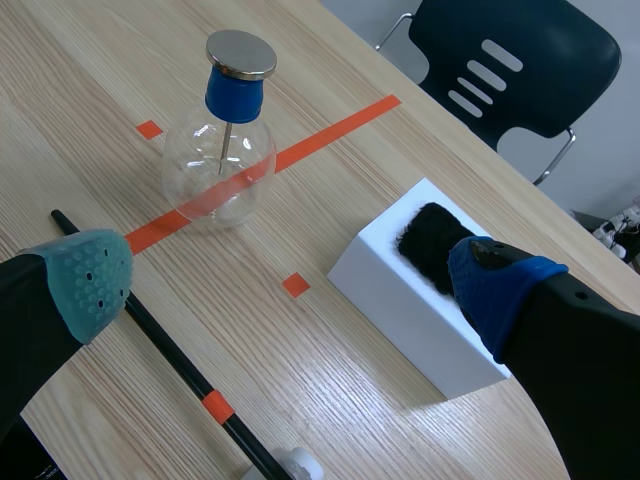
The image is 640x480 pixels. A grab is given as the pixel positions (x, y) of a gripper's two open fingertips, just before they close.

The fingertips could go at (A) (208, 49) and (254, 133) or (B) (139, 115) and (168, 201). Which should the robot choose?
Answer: A

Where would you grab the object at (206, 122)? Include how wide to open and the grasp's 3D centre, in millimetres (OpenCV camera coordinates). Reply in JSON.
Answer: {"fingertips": [[176, 70], [288, 115]], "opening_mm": 82, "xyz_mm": [-66, -102, 275]}

